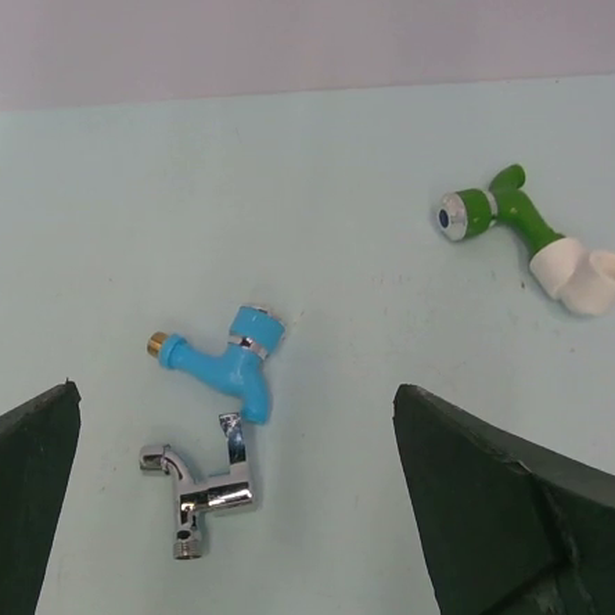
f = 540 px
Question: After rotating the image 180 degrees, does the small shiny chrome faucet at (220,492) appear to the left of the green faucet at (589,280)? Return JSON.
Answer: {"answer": "no"}

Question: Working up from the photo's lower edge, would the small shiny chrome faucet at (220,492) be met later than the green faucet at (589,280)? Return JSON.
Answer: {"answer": "no"}

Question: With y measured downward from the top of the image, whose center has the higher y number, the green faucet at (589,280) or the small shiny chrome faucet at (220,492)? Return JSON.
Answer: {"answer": "the small shiny chrome faucet"}

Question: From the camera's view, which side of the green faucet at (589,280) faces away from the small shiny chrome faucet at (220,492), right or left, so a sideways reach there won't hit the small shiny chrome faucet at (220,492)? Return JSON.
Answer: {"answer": "right"}

